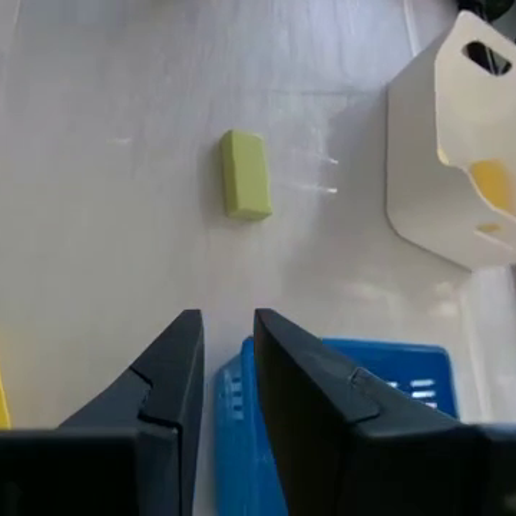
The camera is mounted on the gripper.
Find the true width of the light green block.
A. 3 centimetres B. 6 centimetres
A
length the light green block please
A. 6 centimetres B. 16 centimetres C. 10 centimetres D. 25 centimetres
A
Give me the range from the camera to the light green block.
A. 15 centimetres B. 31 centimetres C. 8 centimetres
B
